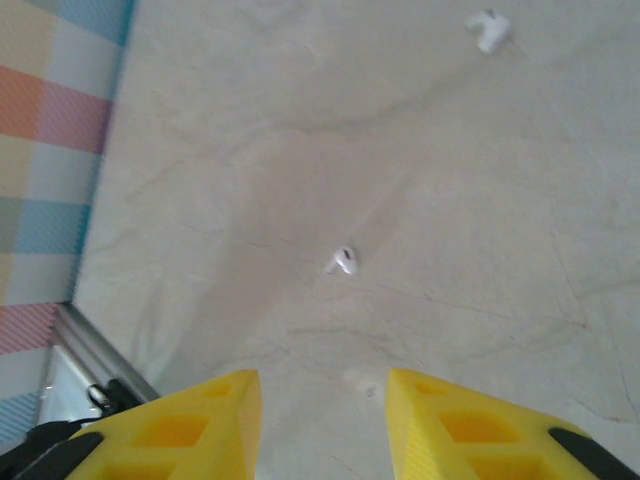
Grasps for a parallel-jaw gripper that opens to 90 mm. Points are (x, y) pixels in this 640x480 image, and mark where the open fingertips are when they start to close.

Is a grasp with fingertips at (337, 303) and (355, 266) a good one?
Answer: No

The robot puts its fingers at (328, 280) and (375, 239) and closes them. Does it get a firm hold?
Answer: Yes

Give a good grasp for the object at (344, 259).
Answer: [[350, 234], [350, 285]]

